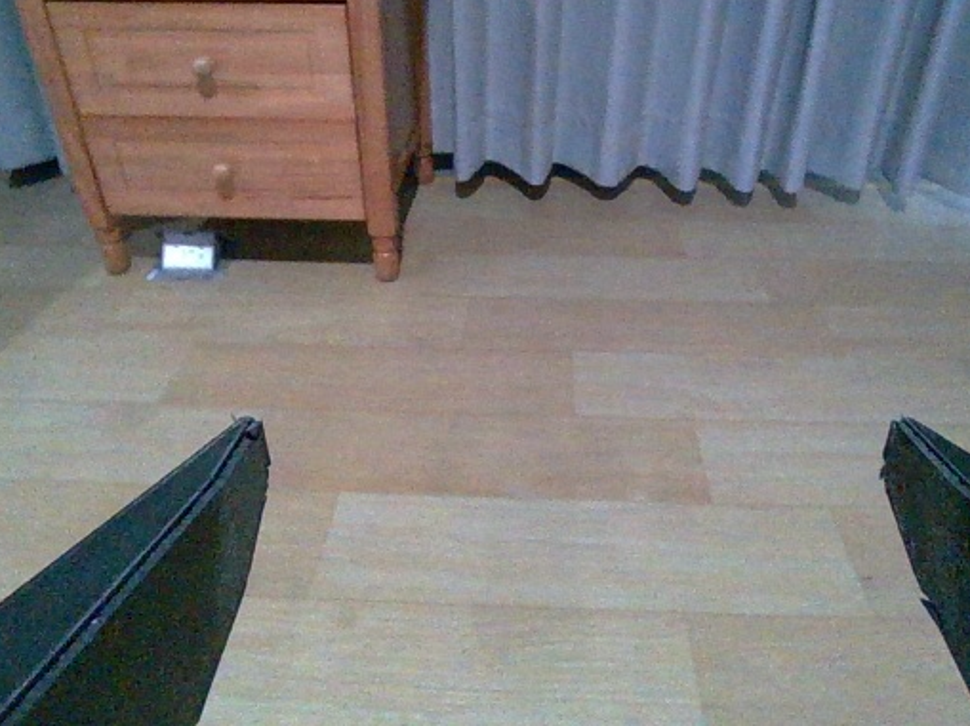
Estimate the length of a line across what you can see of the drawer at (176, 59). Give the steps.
True span ≈ 35.9 cm
Edges: (62, 57), (350, 63)
Apparent span = √((350 - 62)² + (63 - 57)²) = 288 px
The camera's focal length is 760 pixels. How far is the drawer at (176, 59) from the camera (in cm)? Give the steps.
Depth = focal length · true span / apparent span = 760 · 35.9 / 288 = 94.7 cm
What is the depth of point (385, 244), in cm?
105.6
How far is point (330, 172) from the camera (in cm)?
98.0
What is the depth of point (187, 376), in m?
0.951
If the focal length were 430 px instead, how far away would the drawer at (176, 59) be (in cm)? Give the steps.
Depth = focal length · true span / apparent span = 430 · 35.9 / 288 = 53.6 cm
